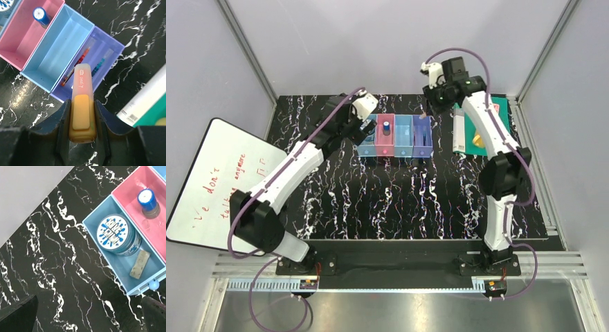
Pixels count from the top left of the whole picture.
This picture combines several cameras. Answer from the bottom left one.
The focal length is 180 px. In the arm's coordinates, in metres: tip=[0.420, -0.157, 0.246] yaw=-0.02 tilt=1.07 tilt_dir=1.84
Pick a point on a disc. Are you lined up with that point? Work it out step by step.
Disc: pixel (117, 232)
Going straight down, the gripper lands at: (145, 299)
Gap right in the picture ~ -0.028 m
Gap up in the picture ~ 0.111 m
Picture right, in the arm's axes = (cos(yaw), sin(yaw)) = (cos(-0.02), sin(-0.02)) = (1.000, -0.020)
Picture up, in the arm's axes = (-sin(yaw), cos(yaw)) = (0.020, 1.000)
Move = gap right * picture right + gap up * picture up = -0.028 * (1.000, -0.020) + 0.111 * (0.020, 1.000) = (-0.026, 0.112) m
Target = tip + move = (0.420, -0.157) + (-0.026, 0.112) = (0.394, -0.045) m
Length of the move = sqrt((-0.026)**2 + 0.112**2) = 0.115 m
Lined up (within 0.02 m)? 0.115 >= 0.02, so no
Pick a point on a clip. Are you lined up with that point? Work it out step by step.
Clip: pixel (140, 264)
Going straight down, the gripper lands at: (145, 299)
Gap right in the picture ~ -0.002 m
Gap up in the picture ~ 0.066 m
Picture right, in the arm's axes = (cos(yaw), sin(yaw)) = (cos(-0.02), sin(-0.02)) = (1.000, -0.020)
Picture up, in the arm's axes = (-sin(yaw), cos(yaw)) = (0.020, 1.000)
Move = gap right * picture right + gap up * picture up = -0.002 * (1.000, -0.020) + 0.066 * (0.020, 1.000) = (-0.001, 0.066) m
Target = tip + move = (0.420, -0.157) + (-0.001, 0.066) = (0.419, -0.091) m
Length of the move = sqrt((-0.001)**2 + 0.066**2) = 0.066 m
Lined up (within 0.02 m)? 0.066 >= 0.02, so no
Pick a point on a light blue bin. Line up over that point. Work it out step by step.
Light blue bin: pixel (105, 254)
Going straight down, the gripper lands at: (145, 299)
Gap right in the picture ~ -0.054 m
Gap up in the picture ~ 0.079 m
Picture right, in the arm's axes = (cos(yaw), sin(yaw)) = (cos(-0.02), sin(-0.02)) = (1.000, -0.020)
Picture up, in the arm's axes = (-sin(yaw), cos(yaw)) = (0.020, 1.000)
Move = gap right * picture right + gap up * picture up = -0.054 * (1.000, -0.020) + 0.079 * (0.020, 1.000) = (-0.052, 0.080) m
Target = tip + move = (0.420, -0.157) + (-0.052, 0.080) = (0.368, -0.077) m
Length of the move = sqrt((-0.052)**2 + 0.080**2) = 0.095 m
Lined up already (within 0.02 m)? 0.095 >= 0.02, so no
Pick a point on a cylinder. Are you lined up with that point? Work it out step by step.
Cylinder: pixel (147, 200)
Going straight down, the gripper lands at: (145, 299)
Gap right in the picture ~ 0.023 m
Gap up in the picture ~ 0.161 m
Picture right, in the arm's axes = (cos(yaw), sin(yaw)) = (cos(-0.02), sin(-0.02)) = (1.000, -0.020)
Picture up, in the arm's axes = (-sin(yaw), cos(yaw)) = (0.020, 1.000)
Move = gap right * picture right + gap up * picture up = 0.023 * (1.000, -0.020) + 0.161 * (0.020, 1.000) = (0.026, 0.161) m
Target = tip + move = (0.420, -0.157) + (0.026, 0.161) = (0.446, 0.004) m
Length of the move = sqrt(0.026**2 + 0.161**2) = 0.163 m
Lined up (within 0.02 m)? 0.163 >= 0.02, so no
